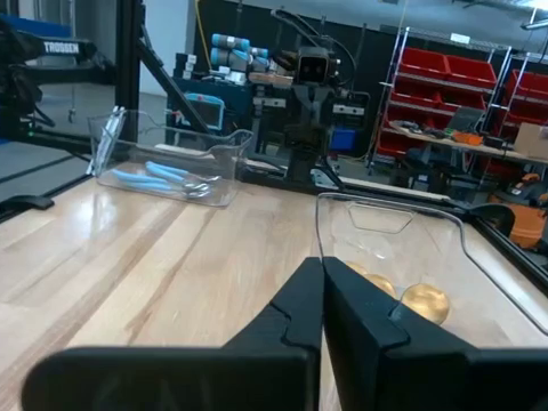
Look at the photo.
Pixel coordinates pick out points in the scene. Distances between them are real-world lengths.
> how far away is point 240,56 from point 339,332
8.7 feet
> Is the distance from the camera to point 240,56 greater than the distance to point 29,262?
Yes
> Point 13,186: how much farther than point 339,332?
8.6 feet
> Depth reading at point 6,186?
8.8 feet
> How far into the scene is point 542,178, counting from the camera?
9.3 feet
